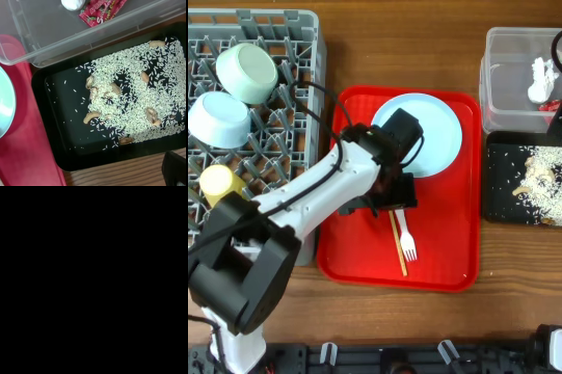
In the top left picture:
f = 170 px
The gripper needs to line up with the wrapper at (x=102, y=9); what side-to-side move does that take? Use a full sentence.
The left-right offset of the wrapper at (x=102, y=9) with respect to the end effector is 37 mm right.
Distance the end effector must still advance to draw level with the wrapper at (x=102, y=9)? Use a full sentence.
In the gripper's forward direction, the gap from the tips to the wrapper at (x=102, y=9) measures 251 mm.
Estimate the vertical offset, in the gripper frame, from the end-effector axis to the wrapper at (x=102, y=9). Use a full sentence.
Measured in the wrist cam image, the wrapper at (x=102, y=9)'s vertical distance from the end effector's aim line is 82 mm up.
